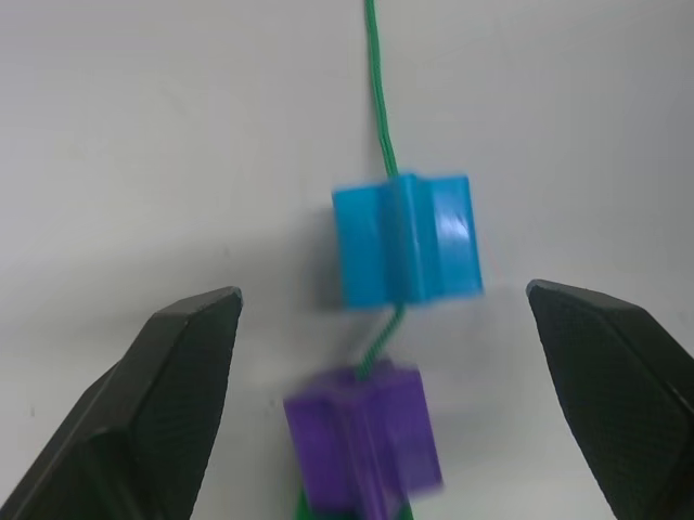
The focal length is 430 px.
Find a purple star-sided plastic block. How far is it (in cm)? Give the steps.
Position in the image: (362, 436)
Endpoints: (299, 458), (430, 430)
Apparent size = sqrt((430 - 299)**2 + (458 - 430)**2) = 134 px
Real size ~ 3.1 cm
Depth = focal length * real size / apparent size = 430 * 3.1 / 134 = 9.9 cm
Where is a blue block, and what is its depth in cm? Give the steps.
Position in the image: (406, 228)
Endpoints: (339, 247), (474, 232)
Apparent size = sqrt((474 - 339)**2 + (247 - 232)**2) = 136 px
Real size ~ 3.0 cm
Depth = focal length * real size / apparent size = 430 * 3.0 / 136 = 9.5 cm
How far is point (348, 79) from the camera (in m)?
0.119
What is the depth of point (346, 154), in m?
0.119
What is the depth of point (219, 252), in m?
0.116
